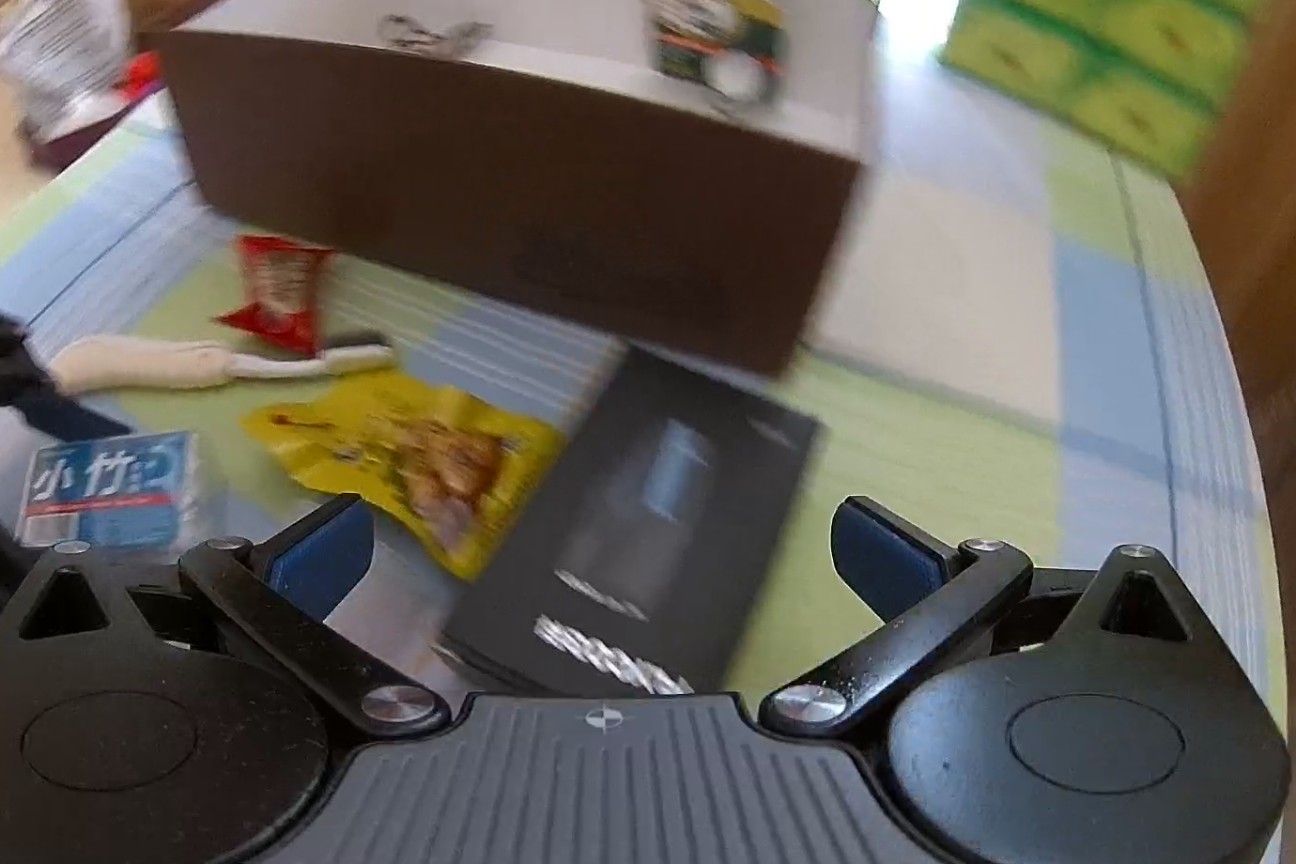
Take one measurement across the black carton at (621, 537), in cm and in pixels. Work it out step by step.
Physical span ≈ 7.5 cm
Endpoints: (529, 499), (760, 595)
Span in the image = sqrt((760 - 529)^2 + (595 - 499)^2) = 250 px
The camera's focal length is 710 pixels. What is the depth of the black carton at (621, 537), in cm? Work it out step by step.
Depth = focal length * physical span / span in the image = 710 * 7.5 / 250 = 21.3 cm
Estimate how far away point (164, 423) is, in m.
0.264
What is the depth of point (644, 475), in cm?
21.7
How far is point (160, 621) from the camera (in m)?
0.073
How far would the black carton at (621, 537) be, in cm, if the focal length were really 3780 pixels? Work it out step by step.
Depth = focal length * physical span / span in the image = 3780 * 7.5 / 250 = 113.4 cm
